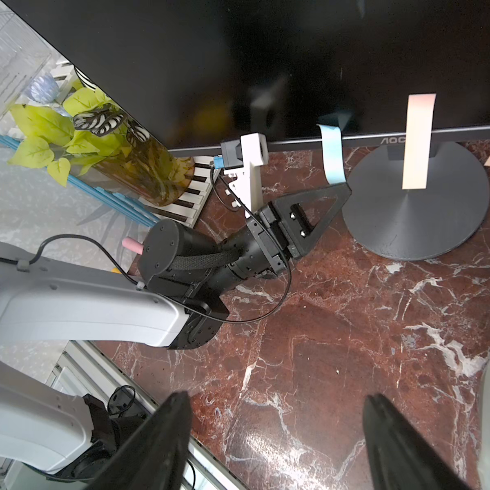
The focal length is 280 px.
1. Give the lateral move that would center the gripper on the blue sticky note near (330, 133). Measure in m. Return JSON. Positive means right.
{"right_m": 0.05}
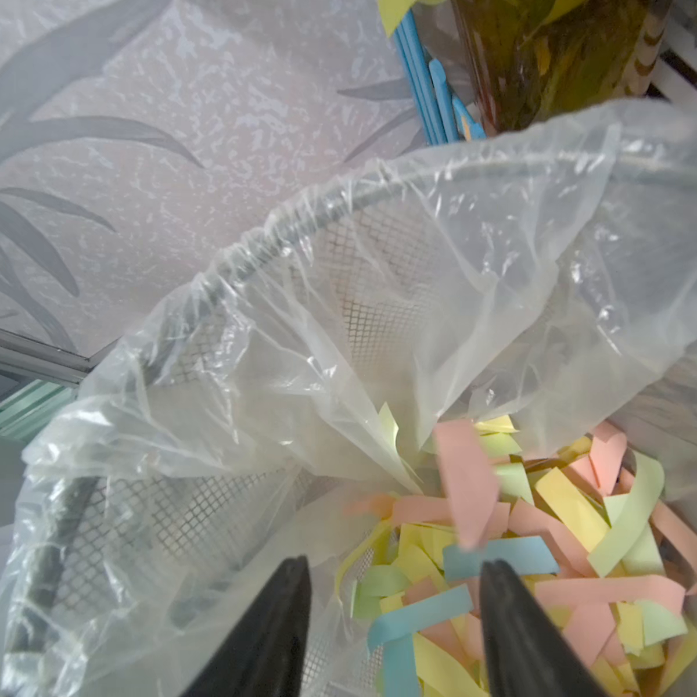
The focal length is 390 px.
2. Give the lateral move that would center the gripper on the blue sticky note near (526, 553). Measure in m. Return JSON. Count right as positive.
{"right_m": 0.08}
